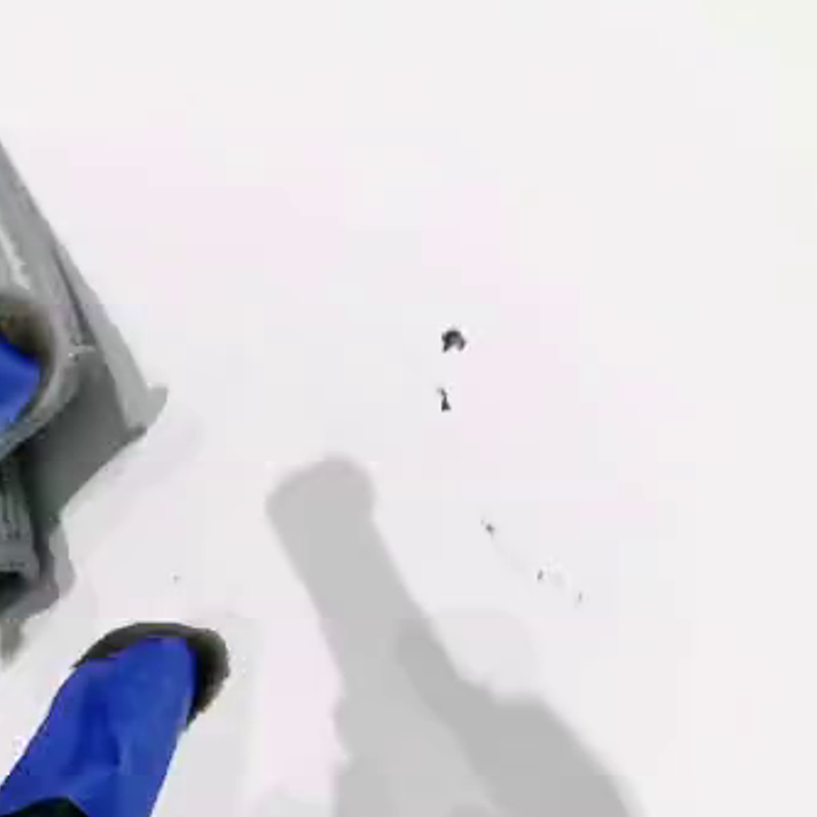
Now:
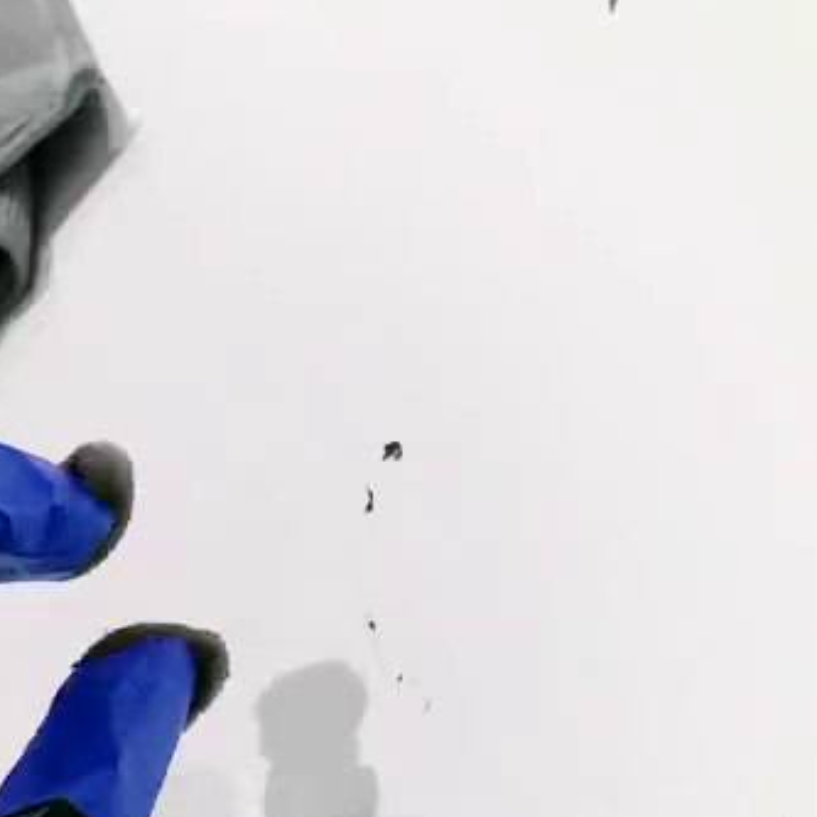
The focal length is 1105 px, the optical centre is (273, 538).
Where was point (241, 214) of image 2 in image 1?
[175, 98]
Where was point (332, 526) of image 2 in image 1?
[407, 433]
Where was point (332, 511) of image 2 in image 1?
[402, 417]
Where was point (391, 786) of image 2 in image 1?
[561, 679]
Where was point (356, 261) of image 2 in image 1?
[339, 136]
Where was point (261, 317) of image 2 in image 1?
[244, 217]
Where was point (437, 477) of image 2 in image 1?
[513, 363]
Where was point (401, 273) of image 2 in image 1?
[398, 143]
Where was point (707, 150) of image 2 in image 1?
out of view
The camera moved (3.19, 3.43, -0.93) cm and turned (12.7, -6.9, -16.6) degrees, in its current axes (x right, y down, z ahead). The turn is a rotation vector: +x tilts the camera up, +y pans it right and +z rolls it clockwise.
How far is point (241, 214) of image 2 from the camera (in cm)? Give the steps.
Same point in image 1: (175, 98)
Lens distortion: small
With the camera's turn undone = (175, 98) rotated by (-12.7, 6.9, 16.6) degrees = (397, 369)
Parallax in x = 397 - 241 = 156 px
Pixels from centre = 397 - 273 = 124 px
Depth = (focal length × move right - pixels from centre × move ahead) / parallax = (1105 × 3.19 - 124 × (-0.93)) / 156 = (3524.95 - (-115.32)) / 156 = 3640.27 / 156 = 23.3 cm
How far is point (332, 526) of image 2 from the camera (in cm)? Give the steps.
Same point in image 1: (407, 433)
Lens distortion: small
With the camera's turn undone = (407, 433) rotated by (-12.7, 6.9, 16.6) degrees = (534, 740)
Parallax in y = 740 - 526 = 214 px
Pixels from centre = 740 - 538 = 202 px
Depth = (focal length × move down - pixels from centre × move ahead) / parallax = (1105 × 3.43 - 202 × (-0.93)) / 214 = (3790.15 - (-187.86)) / 214 = 3978.01 / 214 = 18.6 cm
